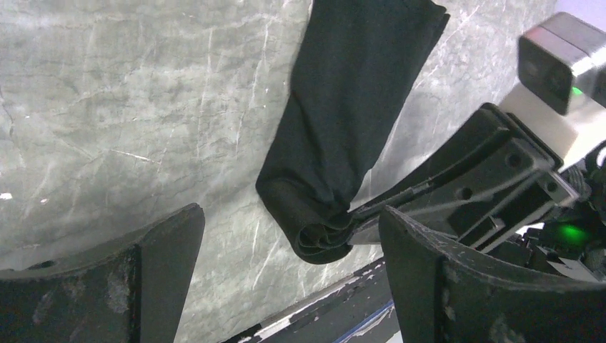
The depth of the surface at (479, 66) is 381 millimetres.
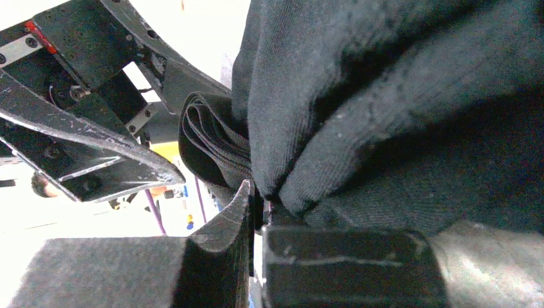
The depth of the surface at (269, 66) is 95 millimetres.
